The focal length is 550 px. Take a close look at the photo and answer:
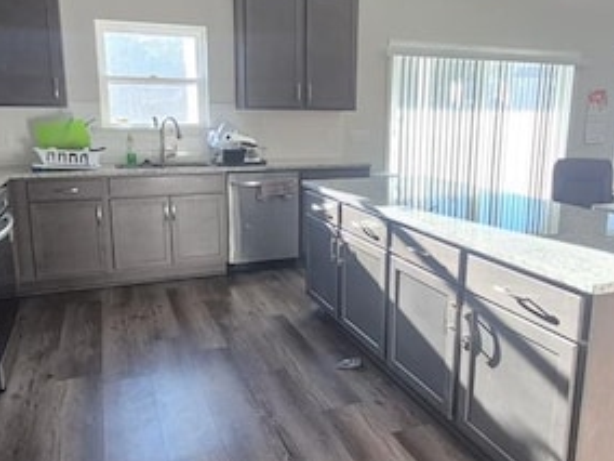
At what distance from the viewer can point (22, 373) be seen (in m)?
2.83

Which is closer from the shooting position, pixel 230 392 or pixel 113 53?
pixel 230 392

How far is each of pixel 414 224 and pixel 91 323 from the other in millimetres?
2205

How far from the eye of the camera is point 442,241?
2.10 m

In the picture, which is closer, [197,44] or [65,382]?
[65,382]

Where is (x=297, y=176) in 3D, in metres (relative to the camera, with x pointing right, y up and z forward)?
(-0.06, 0.43, 4.37)

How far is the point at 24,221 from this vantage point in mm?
3766

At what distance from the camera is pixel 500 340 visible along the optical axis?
6.05 feet

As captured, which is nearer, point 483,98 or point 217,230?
point 217,230

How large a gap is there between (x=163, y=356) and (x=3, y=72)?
2320mm

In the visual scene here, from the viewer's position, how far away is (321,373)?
2.79m

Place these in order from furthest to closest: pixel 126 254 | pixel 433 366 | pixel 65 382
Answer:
pixel 126 254, pixel 65 382, pixel 433 366

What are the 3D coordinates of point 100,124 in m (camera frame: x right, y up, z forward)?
(-1.57, 0.82, 4.33)

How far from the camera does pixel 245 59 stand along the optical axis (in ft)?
14.1

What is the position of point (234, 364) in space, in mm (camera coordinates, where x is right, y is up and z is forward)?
(-365, -693, 2890)

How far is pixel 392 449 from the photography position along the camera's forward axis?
2.18m

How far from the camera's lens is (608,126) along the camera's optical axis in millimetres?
6135

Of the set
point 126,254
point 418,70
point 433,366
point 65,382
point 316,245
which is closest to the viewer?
point 433,366

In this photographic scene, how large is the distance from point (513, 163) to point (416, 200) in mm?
3656

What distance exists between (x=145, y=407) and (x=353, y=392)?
0.94 meters

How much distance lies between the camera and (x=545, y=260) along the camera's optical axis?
1647 millimetres

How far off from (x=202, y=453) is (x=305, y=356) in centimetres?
92

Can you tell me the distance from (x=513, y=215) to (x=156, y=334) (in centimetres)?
212
